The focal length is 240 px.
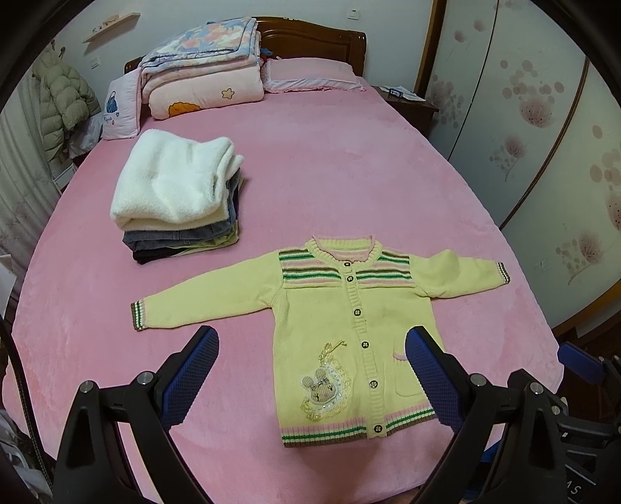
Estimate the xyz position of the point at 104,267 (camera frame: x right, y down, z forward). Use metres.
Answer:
(-0.473, 0.012, 0.398)

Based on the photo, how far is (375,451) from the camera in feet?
0.80

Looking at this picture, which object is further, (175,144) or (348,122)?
(348,122)

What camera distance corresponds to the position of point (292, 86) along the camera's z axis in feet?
3.45

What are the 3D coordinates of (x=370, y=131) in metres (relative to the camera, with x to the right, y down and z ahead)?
(0.233, -0.497, 0.790)

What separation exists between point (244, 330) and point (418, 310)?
0.30m

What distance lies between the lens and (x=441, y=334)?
1.163ft

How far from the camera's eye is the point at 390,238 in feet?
1.59

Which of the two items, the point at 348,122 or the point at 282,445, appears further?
the point at 348,122

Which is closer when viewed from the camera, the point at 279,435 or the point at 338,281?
the point at 279,435

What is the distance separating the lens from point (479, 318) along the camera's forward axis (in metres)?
0.37

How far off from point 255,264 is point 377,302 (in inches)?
8.93

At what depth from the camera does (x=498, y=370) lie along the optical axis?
1.000 feet

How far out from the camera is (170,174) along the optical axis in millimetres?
350

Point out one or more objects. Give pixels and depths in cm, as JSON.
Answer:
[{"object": "yellow cardigan", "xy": [349, 322], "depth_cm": 36.9}, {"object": "pink bed", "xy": [349, 175], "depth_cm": 61.0}]

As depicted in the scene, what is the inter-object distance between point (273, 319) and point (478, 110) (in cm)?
169.4

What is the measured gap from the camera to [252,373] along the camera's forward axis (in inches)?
12.33

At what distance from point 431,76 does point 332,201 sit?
182.1 centimetres
